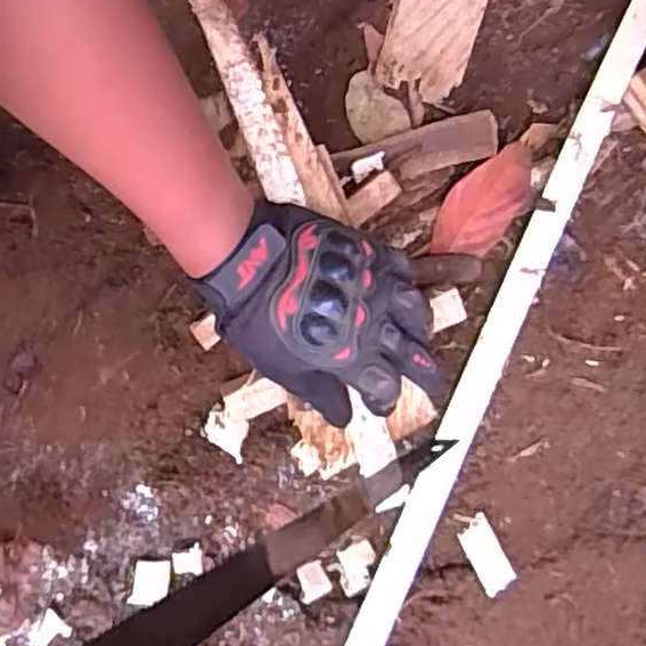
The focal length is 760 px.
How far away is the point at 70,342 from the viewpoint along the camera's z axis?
0.60 metres

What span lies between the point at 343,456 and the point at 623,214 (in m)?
0.30

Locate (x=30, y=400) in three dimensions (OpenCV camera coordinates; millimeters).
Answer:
(-228, 58, 601)

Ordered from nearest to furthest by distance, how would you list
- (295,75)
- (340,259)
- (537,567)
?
(340,259)
(295,75)
(537,567)

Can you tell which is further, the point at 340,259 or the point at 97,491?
the point at 97,491

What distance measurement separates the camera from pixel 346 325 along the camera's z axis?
0.46m

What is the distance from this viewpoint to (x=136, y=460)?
0.61 metres

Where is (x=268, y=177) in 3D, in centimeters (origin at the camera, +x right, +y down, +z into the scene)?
(-3.7, -9.8, 49.6)

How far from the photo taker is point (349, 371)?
46.8 centimetres

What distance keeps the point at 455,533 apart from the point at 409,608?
66 mm

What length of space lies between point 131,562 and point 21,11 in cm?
44.5

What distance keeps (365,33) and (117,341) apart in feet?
1.03

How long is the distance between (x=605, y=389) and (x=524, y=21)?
30.4 centimetres

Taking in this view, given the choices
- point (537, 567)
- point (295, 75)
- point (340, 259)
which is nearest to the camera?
point (340, 259)

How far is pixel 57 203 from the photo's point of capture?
0.58m

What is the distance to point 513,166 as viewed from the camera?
0.59m

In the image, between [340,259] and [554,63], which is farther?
[554,63]

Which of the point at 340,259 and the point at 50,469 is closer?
the point at 340,259

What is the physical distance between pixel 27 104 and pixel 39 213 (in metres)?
0.25

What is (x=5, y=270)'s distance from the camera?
22.99 inches

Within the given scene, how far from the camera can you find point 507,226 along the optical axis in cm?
60.8

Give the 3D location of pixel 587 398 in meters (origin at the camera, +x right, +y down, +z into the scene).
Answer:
(0.206, 0.054, 0.627)

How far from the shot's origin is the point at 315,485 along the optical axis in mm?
610
